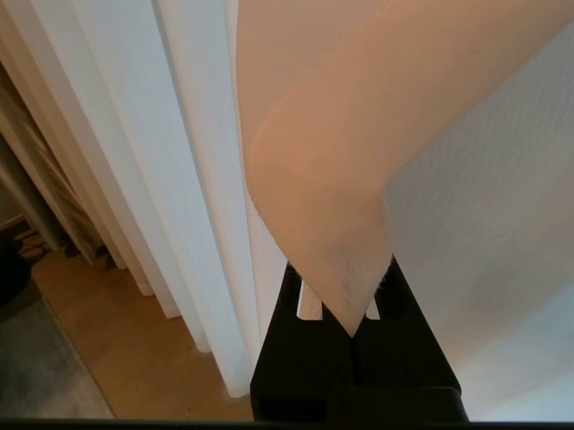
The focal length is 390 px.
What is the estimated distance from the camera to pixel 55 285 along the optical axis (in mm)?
1474

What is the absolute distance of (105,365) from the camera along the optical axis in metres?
1.261

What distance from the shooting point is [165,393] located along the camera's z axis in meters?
1.196

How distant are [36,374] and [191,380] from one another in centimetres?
49.9

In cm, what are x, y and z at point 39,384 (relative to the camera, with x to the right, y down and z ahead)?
(-78.0, 53.6, 123.1)

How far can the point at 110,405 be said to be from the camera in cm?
117.8

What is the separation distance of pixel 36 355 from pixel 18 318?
18.1 centimetres

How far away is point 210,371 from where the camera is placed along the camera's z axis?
1.243 meters

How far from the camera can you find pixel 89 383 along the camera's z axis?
1225 mm

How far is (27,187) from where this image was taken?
132.0 centimetres

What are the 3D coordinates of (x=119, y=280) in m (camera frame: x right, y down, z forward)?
(-0.628, 0.249, 1.474)

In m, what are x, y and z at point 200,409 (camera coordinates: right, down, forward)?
(-0.259, 0.585, 1.160)

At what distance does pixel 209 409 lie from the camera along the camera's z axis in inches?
45.66

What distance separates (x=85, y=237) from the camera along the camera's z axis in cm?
144.1
